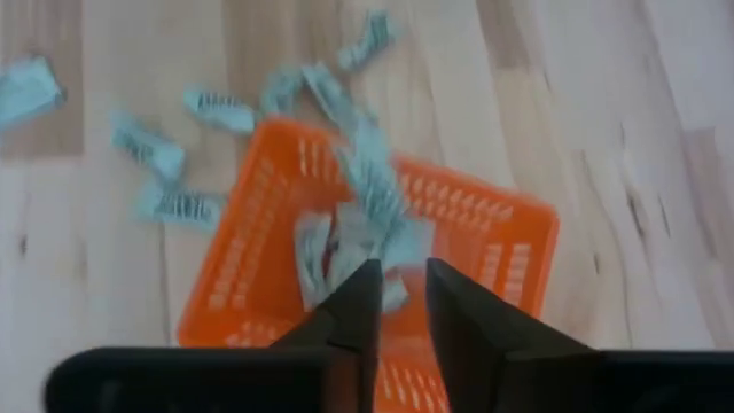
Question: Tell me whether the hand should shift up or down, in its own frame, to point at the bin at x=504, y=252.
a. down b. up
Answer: a

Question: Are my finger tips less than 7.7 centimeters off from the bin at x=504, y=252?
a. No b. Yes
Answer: a

